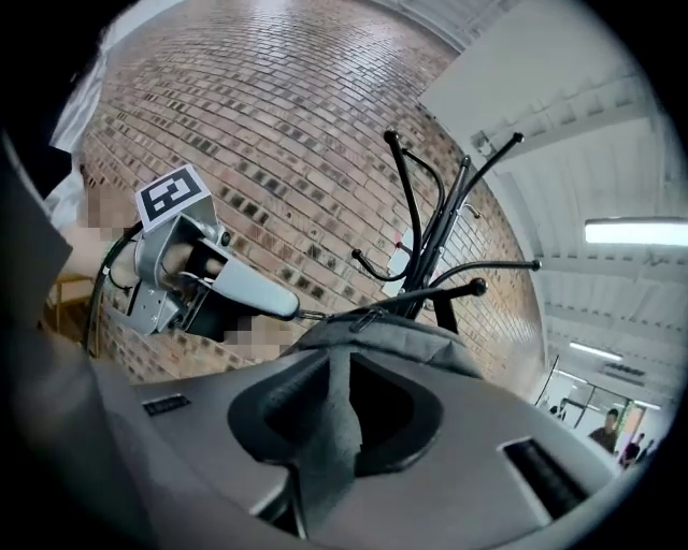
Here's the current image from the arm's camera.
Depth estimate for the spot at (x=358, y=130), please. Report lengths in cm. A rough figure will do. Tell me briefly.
The distance between the lens and the spot at (x=358, y=130) is 60 cm.

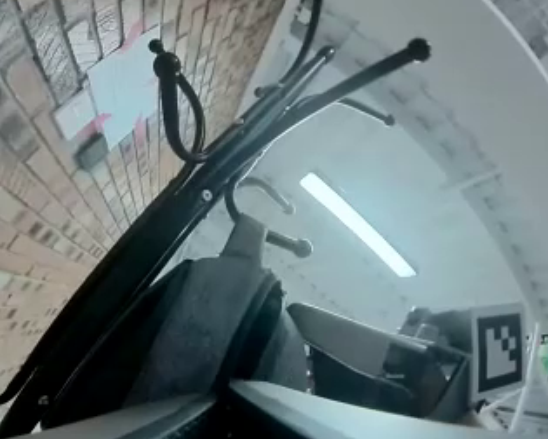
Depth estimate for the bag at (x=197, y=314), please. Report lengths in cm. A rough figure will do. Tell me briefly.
The distance between the lens and the bag at (x=197, y=314) is 13 cm.

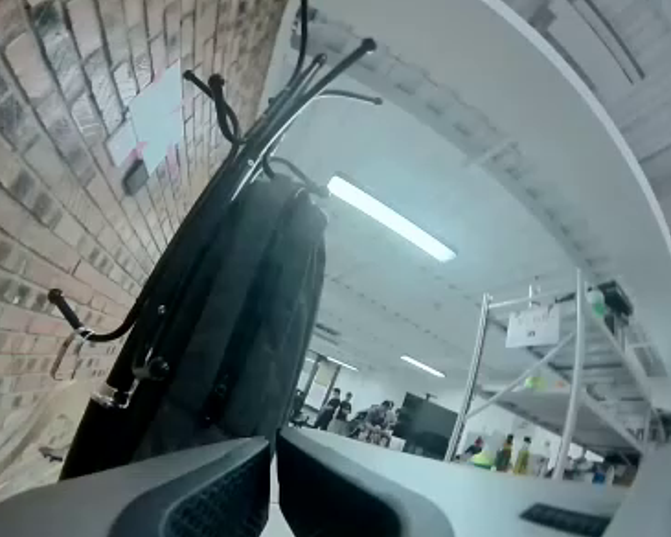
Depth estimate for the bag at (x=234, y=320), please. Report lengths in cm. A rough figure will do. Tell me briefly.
The distance between the lens and the bag at (x=234, y=320) is 21 cm.

